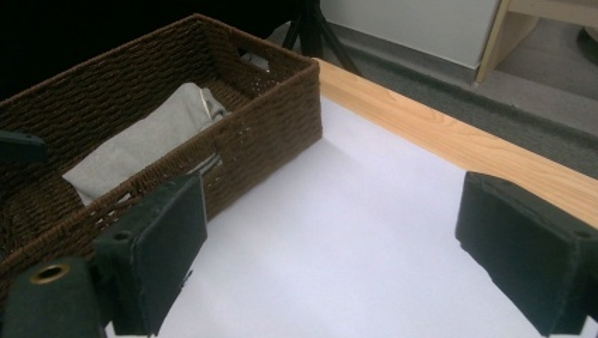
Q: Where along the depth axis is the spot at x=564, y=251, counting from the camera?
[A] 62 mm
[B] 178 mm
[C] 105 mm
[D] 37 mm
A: A
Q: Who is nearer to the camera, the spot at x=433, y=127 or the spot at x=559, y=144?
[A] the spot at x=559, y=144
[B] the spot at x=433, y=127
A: B
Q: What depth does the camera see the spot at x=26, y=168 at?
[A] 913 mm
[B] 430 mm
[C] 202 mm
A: B
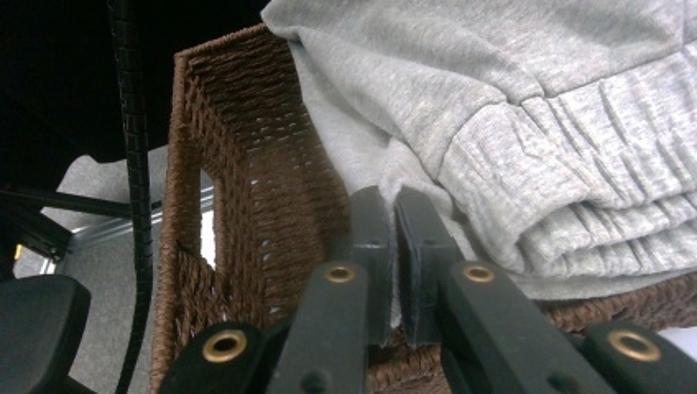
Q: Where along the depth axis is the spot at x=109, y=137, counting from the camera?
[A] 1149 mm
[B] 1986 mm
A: A
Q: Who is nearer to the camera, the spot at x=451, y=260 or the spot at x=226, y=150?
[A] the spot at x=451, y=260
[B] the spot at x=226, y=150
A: A
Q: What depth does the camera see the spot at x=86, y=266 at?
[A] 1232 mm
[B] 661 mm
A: A
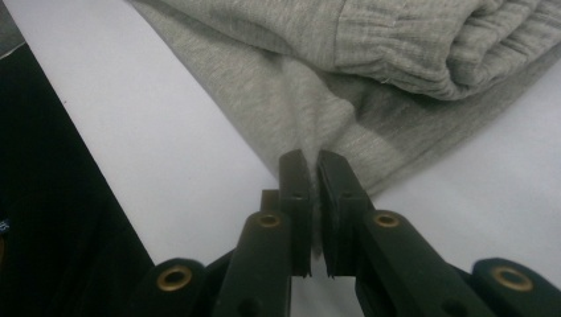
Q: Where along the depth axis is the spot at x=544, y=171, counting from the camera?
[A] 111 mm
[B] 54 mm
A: A
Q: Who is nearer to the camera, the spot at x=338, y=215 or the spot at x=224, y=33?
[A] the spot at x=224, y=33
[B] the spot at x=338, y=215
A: B
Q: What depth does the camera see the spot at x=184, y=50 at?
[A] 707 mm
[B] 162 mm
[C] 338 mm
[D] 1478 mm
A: B
